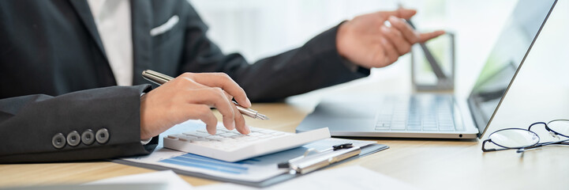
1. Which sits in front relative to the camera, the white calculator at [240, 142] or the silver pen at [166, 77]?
The white calculator.
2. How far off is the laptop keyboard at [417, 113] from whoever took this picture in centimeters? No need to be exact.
Around 103cm.
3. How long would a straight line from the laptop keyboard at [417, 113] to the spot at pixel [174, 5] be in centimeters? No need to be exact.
Around 50cm.
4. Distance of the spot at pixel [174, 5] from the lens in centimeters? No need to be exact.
Around 134cm.
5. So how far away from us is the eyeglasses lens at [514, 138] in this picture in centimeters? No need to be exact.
Around 82cm.
